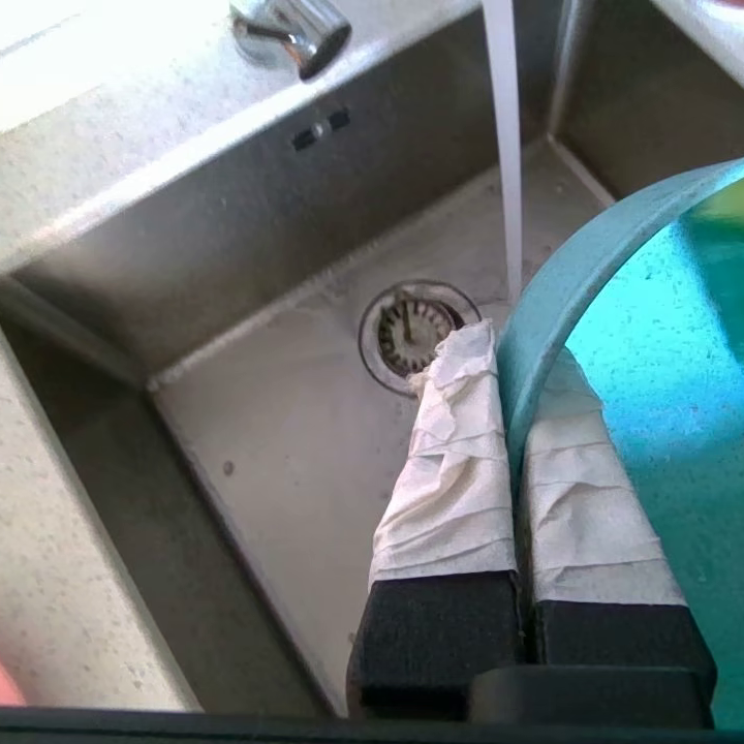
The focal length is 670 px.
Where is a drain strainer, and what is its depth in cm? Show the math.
Pixel: (416, 311)
Opposite edges: (370, 373), (449, 284)
Size in the image = √((449 − 370)² + (373 − 284)²) = 119 px
Physical size ≈ 11.3 cm
Depth = focal length × physical size / size in the image = 670 × 11.3 / 119 = 63.6 cm
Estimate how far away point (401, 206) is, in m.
0.630
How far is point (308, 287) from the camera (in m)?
0.631
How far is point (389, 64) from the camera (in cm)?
48.2
